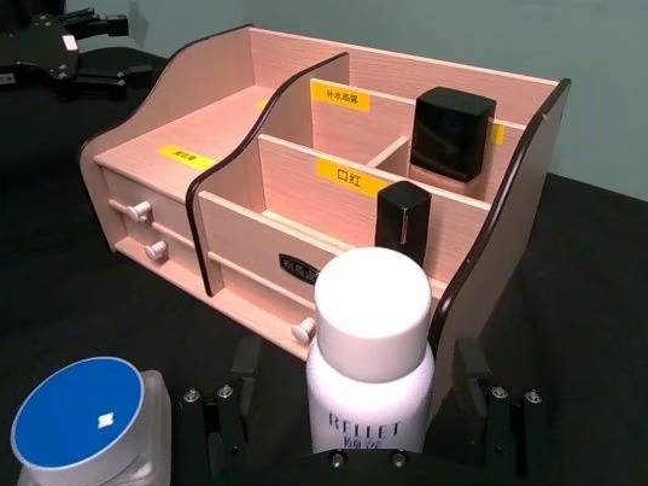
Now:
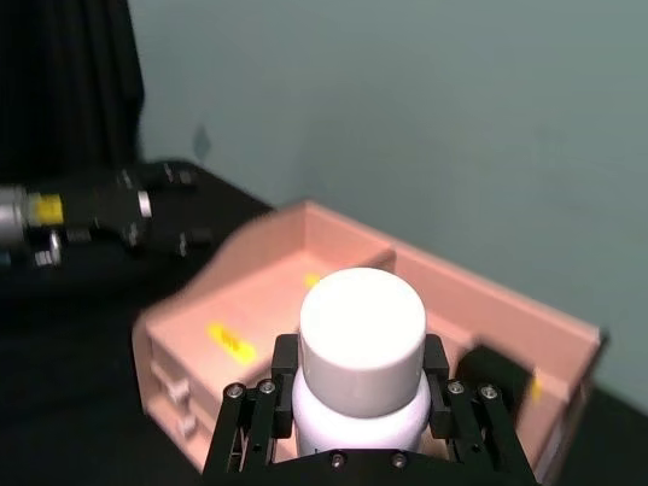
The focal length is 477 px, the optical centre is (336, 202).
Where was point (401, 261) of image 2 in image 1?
[355, 59]
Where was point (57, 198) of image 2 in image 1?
out of view
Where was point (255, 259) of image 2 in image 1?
[202, 87]
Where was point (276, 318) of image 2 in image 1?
[232, 134]
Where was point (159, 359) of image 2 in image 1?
[115, 189]
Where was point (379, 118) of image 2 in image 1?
out of view
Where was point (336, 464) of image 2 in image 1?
on the gripper
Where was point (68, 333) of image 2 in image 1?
[20, 201]
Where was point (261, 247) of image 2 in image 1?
[206, 74]
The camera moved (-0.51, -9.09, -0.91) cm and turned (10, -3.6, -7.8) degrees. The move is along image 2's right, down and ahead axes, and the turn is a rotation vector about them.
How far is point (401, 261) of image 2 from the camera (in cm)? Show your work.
Match in image 1: (355, 59)
Lens distortion: small
Without the rotation = (355, 59) rotated by (-10, 3.6, 7.8) degrees = (397, 151)
Disparity in y = 151 - 261 = -110 px
Pixels from centre = 151 - 202 = -51 px
Depth = (focal length * move down - pixels from centre * move ahead) / disparity = (477 * (-9.09) - (-51) * (-0.91)) / (-110) = (-4335.93 - 46.41) / (-110) = -4382.34 / (-110) = 39.8 cm
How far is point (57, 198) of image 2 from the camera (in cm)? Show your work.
Match in image 1: out of view, so can't triangulate
Depth by eye ≈ 41.1 cm
